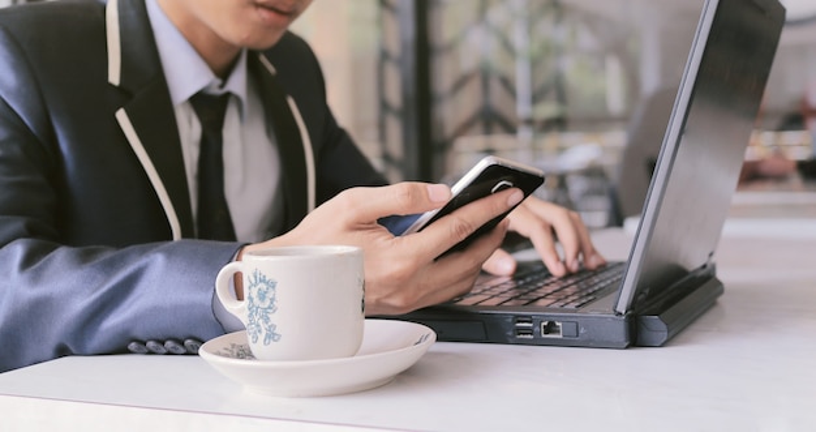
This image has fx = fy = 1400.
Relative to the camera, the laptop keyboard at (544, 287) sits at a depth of 113 centimetres.
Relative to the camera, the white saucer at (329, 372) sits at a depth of 82 centimetres.
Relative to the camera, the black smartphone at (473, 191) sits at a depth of 96 centimetres.
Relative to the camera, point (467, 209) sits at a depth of 97 centimetres.
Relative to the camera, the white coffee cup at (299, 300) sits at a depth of 85 centimetres.
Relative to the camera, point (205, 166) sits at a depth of 144 centimetres.
